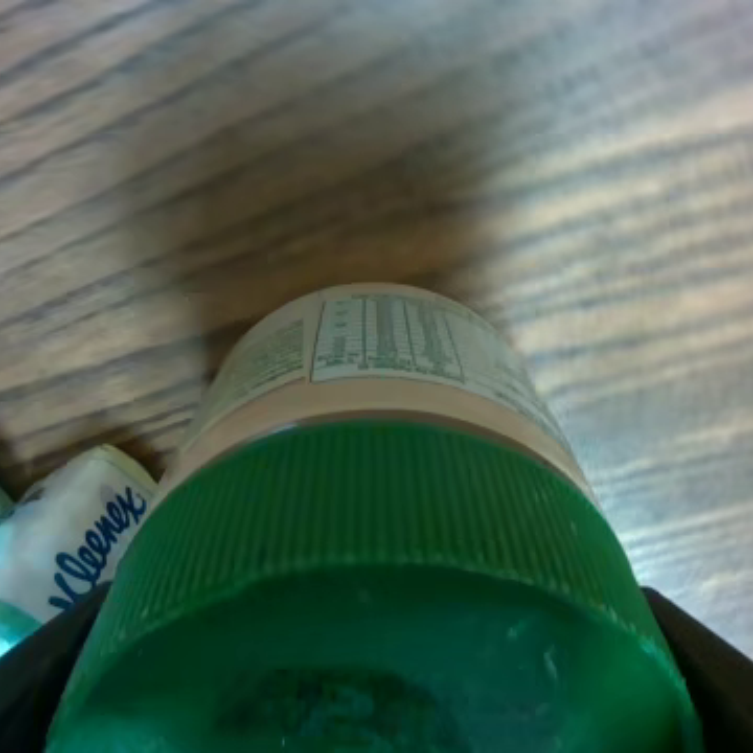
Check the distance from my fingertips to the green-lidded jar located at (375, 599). About 37 mm.
